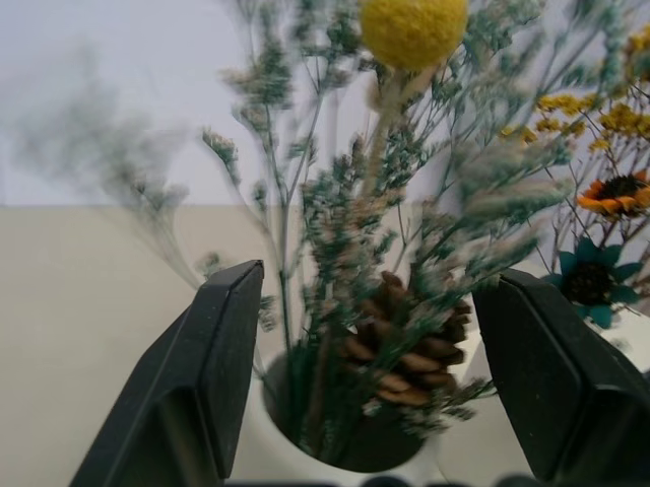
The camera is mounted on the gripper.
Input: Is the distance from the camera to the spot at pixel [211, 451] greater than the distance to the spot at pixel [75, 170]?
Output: No.
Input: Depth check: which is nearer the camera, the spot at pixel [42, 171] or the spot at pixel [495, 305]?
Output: The spot at pixel [495, 305].
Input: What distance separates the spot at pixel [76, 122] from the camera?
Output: About 44.3cm.
